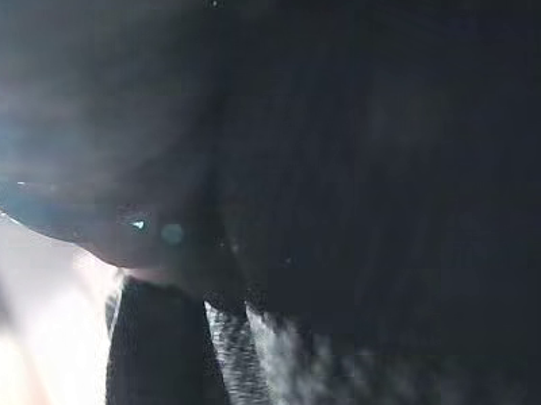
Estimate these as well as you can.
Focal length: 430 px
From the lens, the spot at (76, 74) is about 7.8 centimeters away.
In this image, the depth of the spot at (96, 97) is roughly 8.0 centimeters.
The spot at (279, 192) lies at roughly 7.6 centimeters from the camera.
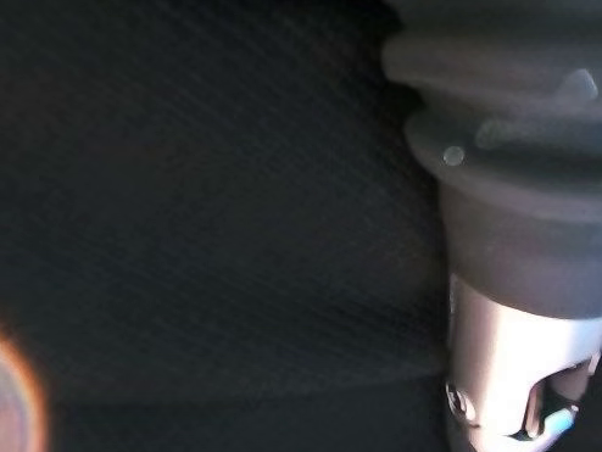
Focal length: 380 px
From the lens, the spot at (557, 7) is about 4.8 centimeters away.
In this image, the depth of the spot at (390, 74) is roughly 6.7 centimeters.
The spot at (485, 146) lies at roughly 6.2 centimeters from the camera.
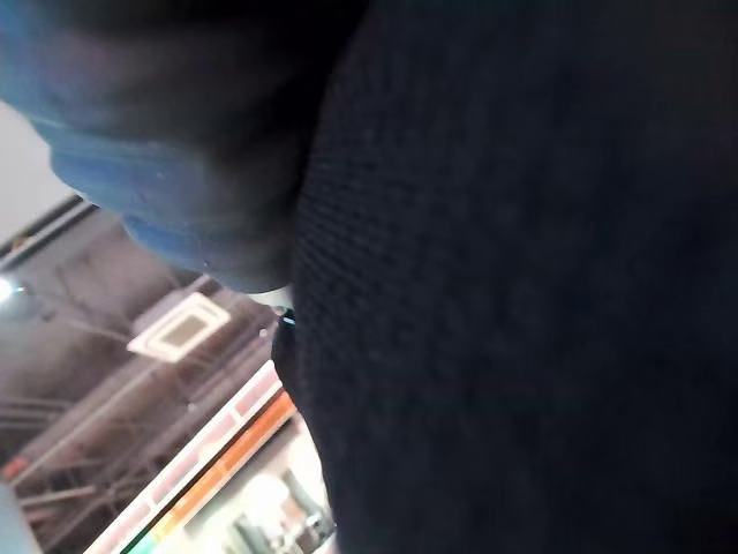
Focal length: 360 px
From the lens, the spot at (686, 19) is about 3.4 centimeters away.
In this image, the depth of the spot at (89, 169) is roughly 7.0 centimeters.
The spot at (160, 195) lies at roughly 7.2 centimeters from the camera.
